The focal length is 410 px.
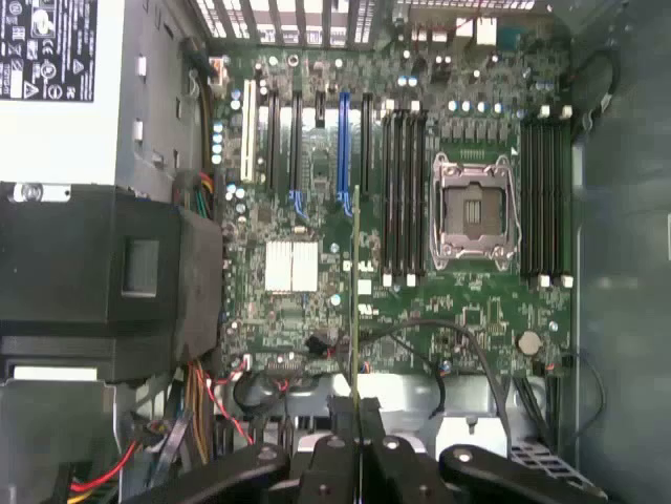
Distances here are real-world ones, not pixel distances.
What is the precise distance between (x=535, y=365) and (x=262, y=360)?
238 millimetres

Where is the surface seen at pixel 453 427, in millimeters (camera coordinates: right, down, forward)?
(95, 137, 328)

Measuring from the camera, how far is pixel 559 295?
364 millimetres

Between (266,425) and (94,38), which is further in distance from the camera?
(266,425)

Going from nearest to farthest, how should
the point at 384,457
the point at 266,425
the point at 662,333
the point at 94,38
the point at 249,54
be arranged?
1. the point at 384,457
2. the point at 94,38
3. the point at 662,333
4. the point at 266,425
5. the point at 249,54

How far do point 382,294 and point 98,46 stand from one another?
26.4cm

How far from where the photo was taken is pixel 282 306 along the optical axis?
35.7 centimetres

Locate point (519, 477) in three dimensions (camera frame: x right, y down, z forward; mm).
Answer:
(38, 46, 85)

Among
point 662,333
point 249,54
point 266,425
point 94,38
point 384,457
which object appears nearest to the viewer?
point 384,457

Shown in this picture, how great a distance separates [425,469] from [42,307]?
7.63 inches

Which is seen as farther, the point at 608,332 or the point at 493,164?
the point at 493,164

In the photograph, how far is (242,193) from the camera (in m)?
0.361

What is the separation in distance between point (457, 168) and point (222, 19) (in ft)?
0.768

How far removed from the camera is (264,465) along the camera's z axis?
0.087m

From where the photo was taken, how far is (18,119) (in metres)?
0.217

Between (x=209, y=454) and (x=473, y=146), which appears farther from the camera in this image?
(x=473, y=146)

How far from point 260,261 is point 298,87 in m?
0.164

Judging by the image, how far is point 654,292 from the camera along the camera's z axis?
277 mm

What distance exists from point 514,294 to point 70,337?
331mm

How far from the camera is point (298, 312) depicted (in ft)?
1.172

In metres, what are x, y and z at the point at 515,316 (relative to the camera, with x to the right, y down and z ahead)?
(0.159, 0.053, 0.362)

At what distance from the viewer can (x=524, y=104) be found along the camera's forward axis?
0.375 m

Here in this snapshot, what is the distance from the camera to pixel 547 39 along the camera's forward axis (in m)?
0.355
